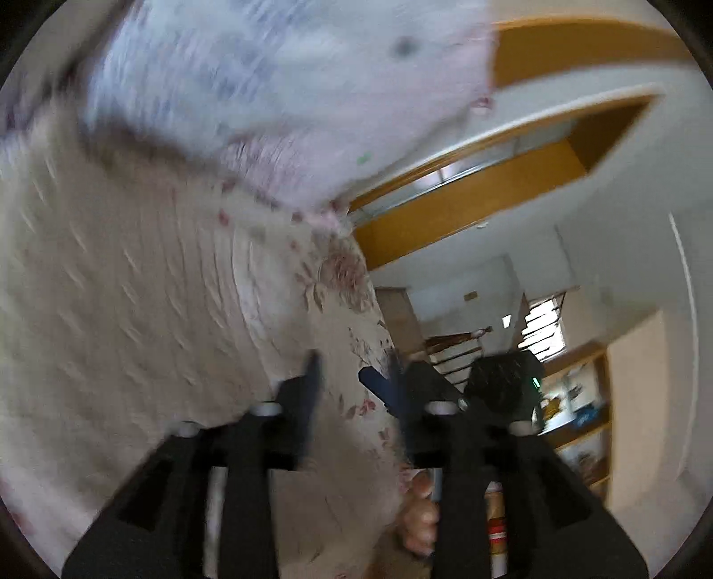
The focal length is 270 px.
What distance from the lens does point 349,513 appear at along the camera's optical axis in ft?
0.655

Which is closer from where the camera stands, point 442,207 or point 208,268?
point 208,268

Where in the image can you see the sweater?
[116,303]

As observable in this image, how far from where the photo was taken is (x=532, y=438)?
0.064m

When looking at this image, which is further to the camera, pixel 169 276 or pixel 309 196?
pixel 309 196

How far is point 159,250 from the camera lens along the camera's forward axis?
159 millimetres

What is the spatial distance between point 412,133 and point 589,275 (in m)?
3.646

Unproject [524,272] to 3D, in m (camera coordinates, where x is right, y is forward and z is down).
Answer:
(2.162, 3.006, -0.248)

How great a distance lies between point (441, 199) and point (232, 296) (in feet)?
5.011

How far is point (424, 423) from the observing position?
0.078m

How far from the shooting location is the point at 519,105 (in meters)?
0.437

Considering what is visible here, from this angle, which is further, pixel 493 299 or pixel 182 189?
pixel 493 299

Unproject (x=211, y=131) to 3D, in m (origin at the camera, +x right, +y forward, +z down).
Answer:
(-0.111, 0.165, -0.125)

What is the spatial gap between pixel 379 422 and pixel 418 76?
422 mm

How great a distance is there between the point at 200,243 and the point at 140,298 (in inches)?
3.33

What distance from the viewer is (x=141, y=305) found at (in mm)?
132

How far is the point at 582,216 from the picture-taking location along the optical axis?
2.438 metres

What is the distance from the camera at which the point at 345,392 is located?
31.7 centimetres
